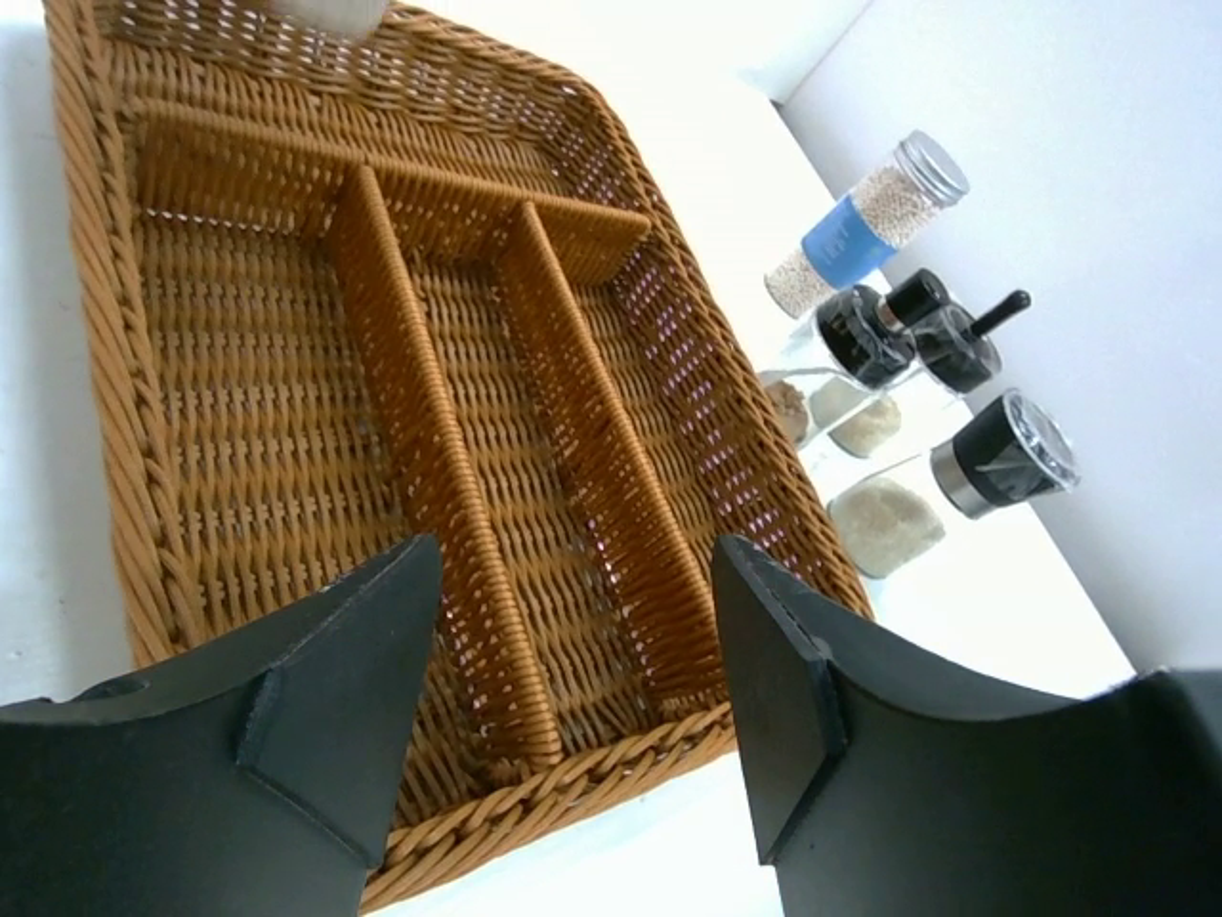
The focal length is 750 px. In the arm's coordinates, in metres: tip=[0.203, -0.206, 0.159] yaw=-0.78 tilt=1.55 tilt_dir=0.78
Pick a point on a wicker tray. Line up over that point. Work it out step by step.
Wicker tray: at (396, 297)
Spot straight below the gripper: (345, 744)
Error right in the image ≈ -0.030 m (measured parallel to the ground, though from here the point appears right of the landing spot)
Error up in the image ≈ 0.152 m
Image right, in the arm's axes = (cos(yaw), sin(yaw)) = (cos(-0.78), sin(-0.78)) = (0.711, -0.703)
Image up, in the arm's axes = (-sin(yaw), cos(yaw)) = (0.703, 0.711)
Move = error right × image right + error up × image up = -0.030 × (0.711, -0.703) + 0.152 × (0.703, 0.711) = (0.086, 0.129) m
Target = tip + move = (0.203, -0.206) + (0.086, 0.129) = (0.289, -0.077) m
Distance to move = √(0.086² + 0.129²) = 0.155 m
Lined up already (within 0.02 m)? 0.155 ≥ 0.02, so no
